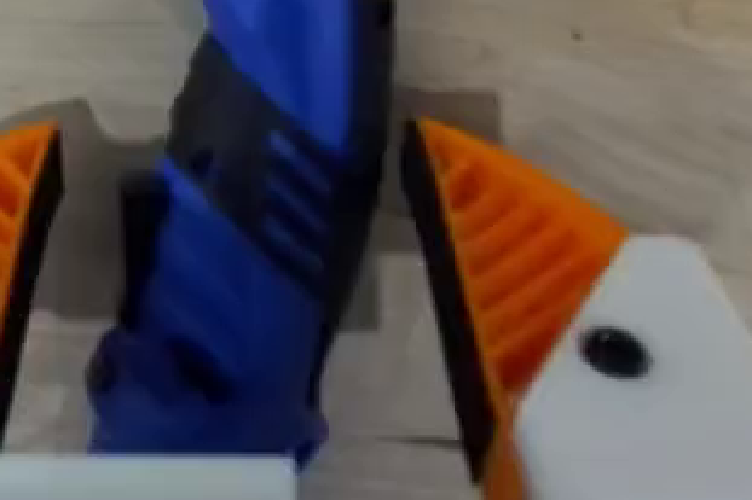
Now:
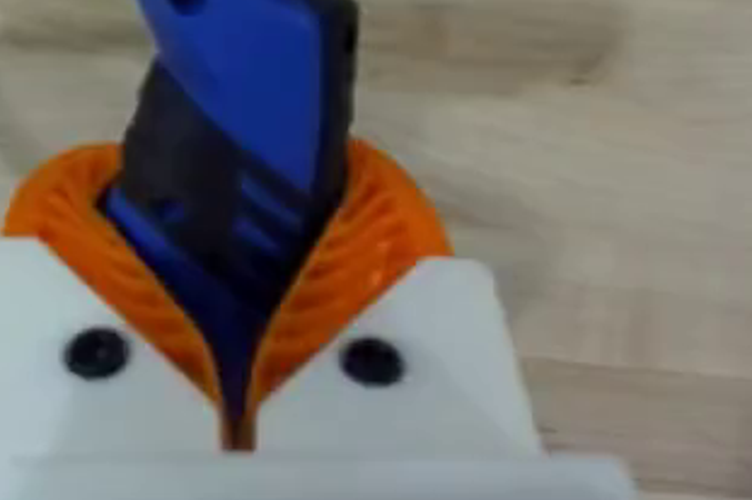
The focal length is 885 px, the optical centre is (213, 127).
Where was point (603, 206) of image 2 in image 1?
out of view
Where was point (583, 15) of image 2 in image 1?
out of view
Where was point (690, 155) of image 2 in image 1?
out of view
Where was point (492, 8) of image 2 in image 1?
out of view
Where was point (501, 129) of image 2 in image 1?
out of view
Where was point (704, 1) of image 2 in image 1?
out of view
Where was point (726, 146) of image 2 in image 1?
out of view
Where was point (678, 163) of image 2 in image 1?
out of view
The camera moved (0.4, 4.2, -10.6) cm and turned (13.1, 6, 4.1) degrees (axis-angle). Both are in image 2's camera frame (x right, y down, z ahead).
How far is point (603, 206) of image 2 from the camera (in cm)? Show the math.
In image 1: out of view, so can't triangulate
Depth ≈ 33.3 cm
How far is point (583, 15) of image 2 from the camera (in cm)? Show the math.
In image 1: out of view, so can't triangulate
Depth ≈ 33.2 cm
